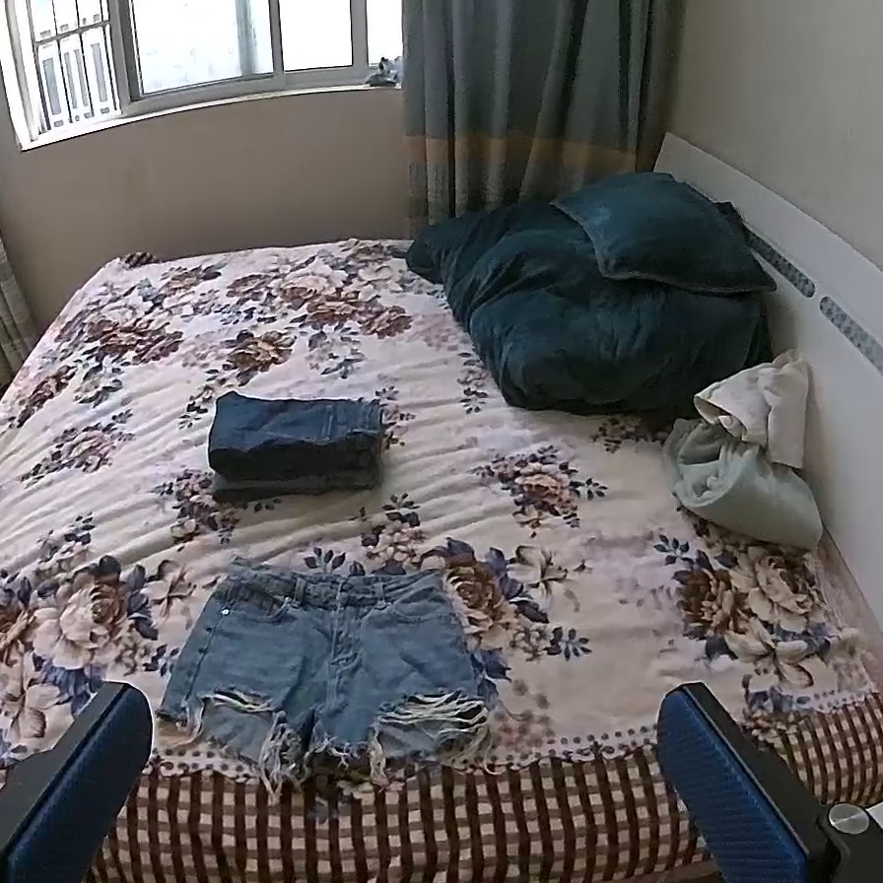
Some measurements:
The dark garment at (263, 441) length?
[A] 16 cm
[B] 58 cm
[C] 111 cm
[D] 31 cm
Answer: D
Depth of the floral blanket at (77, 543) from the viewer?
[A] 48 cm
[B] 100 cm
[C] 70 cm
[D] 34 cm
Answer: B
